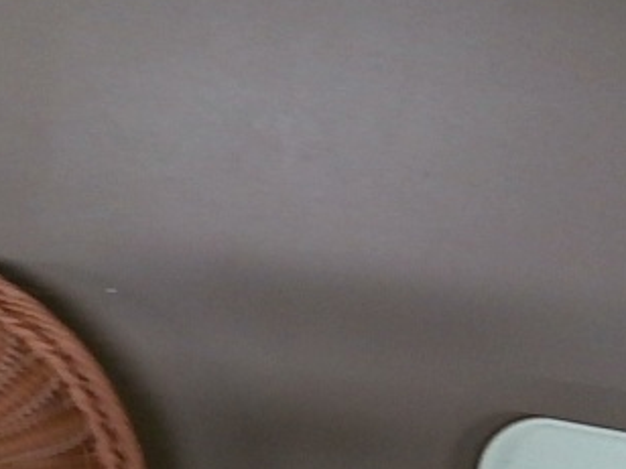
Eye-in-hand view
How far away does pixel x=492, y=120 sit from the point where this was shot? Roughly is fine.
about 0.43 meters

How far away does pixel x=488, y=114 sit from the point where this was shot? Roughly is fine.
about 0.43 meters

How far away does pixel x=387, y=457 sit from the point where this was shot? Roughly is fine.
about 0.44 meters

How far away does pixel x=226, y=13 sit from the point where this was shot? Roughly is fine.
about 0.43 meters

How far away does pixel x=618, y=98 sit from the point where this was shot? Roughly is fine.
about 0.43 meters

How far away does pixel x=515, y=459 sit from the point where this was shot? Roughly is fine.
about 0.44 meters

